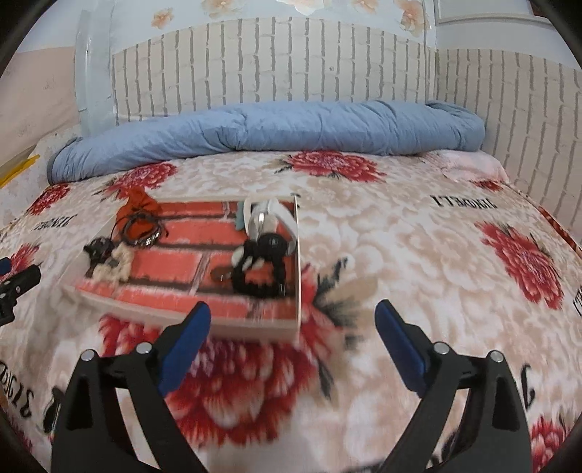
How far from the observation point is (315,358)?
0.187 m

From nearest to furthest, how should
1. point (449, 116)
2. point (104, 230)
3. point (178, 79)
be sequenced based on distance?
point (104, 230), point (449, 116), point (178, 79)

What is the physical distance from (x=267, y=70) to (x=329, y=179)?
31.90 inches

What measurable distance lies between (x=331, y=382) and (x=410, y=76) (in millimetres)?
1412

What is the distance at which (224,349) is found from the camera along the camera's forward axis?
0.616 feet

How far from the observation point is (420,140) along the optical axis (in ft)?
2.156

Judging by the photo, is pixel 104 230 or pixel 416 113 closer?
pixel 104 230

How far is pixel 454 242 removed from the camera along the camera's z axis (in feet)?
1.029

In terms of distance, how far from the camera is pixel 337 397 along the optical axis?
15.3cm

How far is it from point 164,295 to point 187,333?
0.181 meters

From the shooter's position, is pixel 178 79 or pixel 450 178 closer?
pixel 450 178

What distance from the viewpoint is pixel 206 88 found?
0.866 meters

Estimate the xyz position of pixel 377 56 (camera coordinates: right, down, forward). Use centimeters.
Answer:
(44.9, -95.6, 82.2)

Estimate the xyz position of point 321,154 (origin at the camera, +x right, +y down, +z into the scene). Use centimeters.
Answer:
(9.4, -26.9, 67.5)

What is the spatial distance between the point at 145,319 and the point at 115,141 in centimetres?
81.2

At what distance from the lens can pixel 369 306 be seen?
0.230 m

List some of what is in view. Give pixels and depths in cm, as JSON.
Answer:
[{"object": "rolled blue quilt", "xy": [272, 127], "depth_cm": 65.2}, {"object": "brick-pattern wall", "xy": [272, 66], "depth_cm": 84.4}]

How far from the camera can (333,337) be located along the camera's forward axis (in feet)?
0.669
